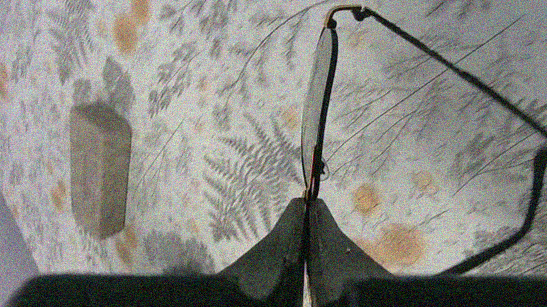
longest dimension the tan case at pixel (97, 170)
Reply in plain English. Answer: Around 0.165 meters long.
